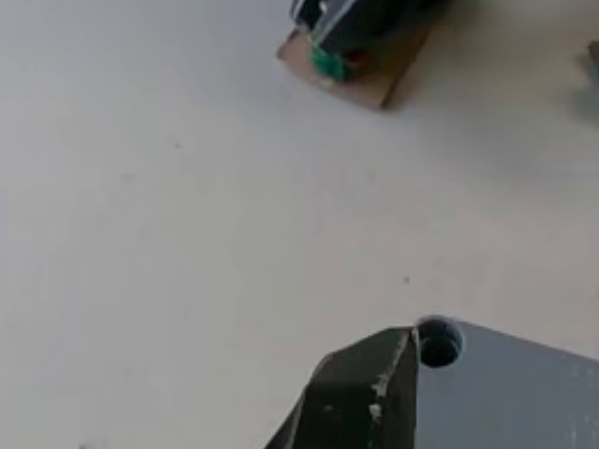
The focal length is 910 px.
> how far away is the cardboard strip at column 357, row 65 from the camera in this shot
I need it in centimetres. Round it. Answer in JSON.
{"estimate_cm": 23}
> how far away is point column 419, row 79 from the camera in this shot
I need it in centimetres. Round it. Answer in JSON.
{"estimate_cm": 23}
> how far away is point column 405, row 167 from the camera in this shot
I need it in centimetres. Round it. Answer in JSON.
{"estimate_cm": 22}
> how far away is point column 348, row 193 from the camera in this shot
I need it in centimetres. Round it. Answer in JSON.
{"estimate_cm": 22}
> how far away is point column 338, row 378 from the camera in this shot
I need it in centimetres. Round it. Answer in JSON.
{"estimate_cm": 8}
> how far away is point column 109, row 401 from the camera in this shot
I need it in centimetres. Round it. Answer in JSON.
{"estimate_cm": 20}
